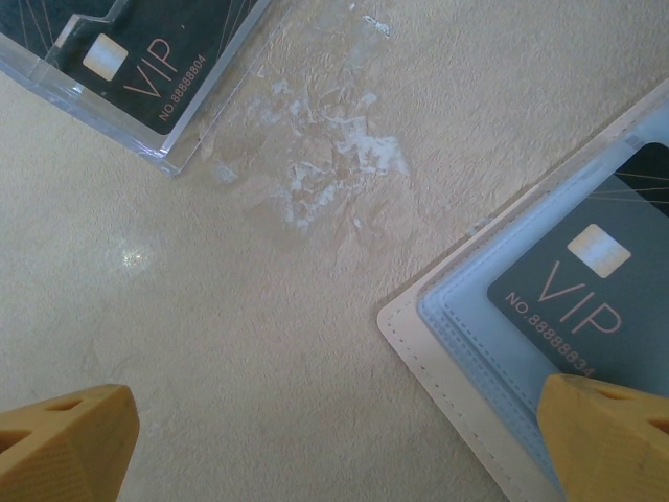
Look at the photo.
[request] For the next grasp on the black card at (586, 293), shift left or shift right?
[reply] right
[request] Work out how far the black card at (586, 293) is from the camera's viewpoint. A rough figure will do.
[reply] It's roughly 4 inches from the lens.
